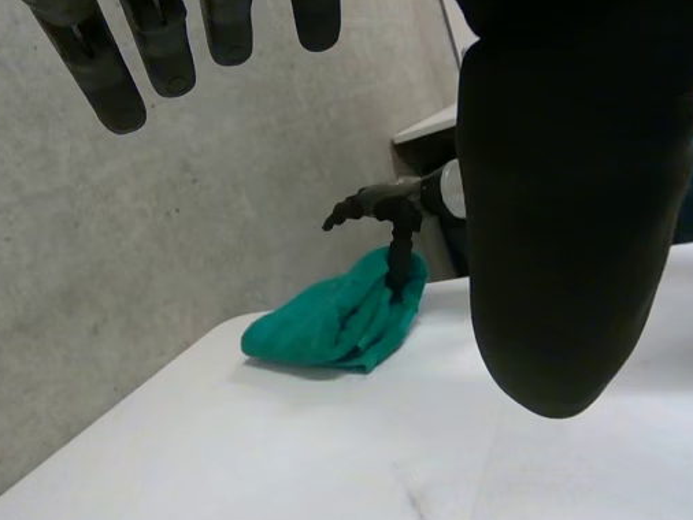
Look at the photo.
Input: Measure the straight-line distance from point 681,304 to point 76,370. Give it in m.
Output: About 0.701 m apart.
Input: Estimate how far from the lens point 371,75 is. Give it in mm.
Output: Depth: 1693 mm.
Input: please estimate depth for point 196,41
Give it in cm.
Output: Roughly 100.4 cm.
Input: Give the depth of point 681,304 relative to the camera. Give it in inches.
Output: About 19.3 in from the camera.
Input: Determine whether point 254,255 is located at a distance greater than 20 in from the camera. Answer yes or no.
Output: Yes
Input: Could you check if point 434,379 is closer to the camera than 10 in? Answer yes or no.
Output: No
